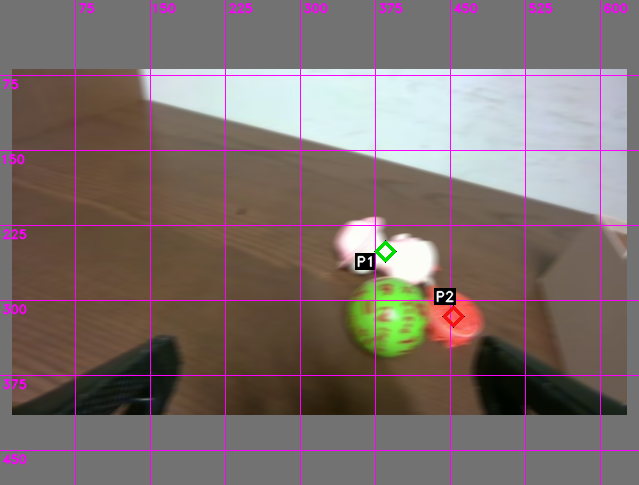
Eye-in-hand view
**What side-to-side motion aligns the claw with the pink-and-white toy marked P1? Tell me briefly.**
It comes to 6.9 centimeters right.

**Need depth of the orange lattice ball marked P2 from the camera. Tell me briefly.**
Its depth is about 28.6 centimeters.

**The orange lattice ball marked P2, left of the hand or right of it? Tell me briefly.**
Right!

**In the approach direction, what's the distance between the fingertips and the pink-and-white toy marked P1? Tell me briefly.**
Still 22.1 centimeters.

